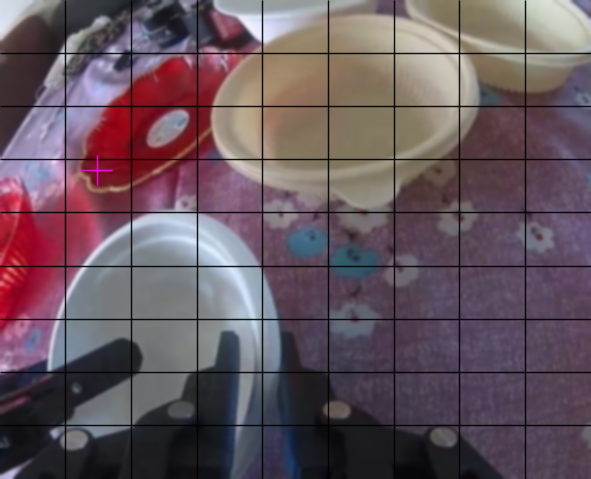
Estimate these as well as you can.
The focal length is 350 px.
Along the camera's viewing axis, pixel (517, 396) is 115 mm out.
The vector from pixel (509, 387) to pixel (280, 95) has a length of 215 mm.
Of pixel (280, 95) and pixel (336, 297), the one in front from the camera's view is pixel (336, 297).
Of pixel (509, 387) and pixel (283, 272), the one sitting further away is pixel (283, 272).
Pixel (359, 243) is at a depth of 173 mm.
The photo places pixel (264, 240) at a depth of 190 mm.
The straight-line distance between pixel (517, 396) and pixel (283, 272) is 129 mm.
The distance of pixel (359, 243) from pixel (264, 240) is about 52 mm.
